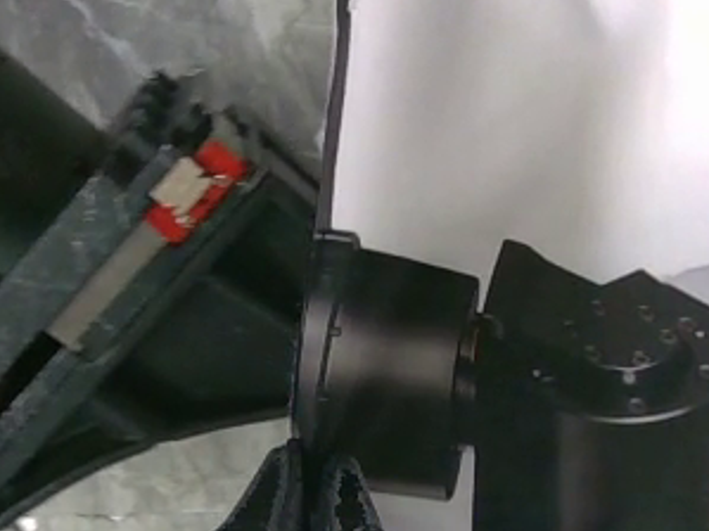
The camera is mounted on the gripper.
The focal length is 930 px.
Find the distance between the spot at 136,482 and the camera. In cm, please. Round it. I'd estimate 27 cm.
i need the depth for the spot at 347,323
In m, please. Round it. Maybe 0.15 m.
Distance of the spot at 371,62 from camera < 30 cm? Yep.
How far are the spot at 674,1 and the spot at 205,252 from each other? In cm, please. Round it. It's about 12 cm.
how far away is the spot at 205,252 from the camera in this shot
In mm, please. I'd say 174 mm.
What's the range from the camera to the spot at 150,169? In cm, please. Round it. Close to 16 cm.
